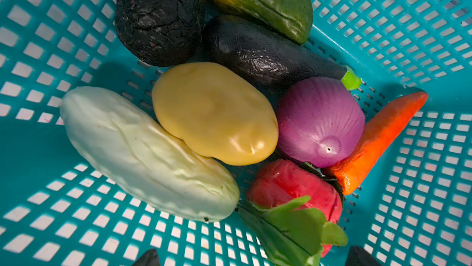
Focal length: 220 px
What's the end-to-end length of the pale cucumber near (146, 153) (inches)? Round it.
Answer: 5 inches
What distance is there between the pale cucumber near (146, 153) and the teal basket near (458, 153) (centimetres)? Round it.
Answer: 27 centimetres
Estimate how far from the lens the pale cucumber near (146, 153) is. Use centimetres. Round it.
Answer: 14 centimetres
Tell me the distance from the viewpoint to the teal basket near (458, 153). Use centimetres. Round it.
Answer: 21 centimetres
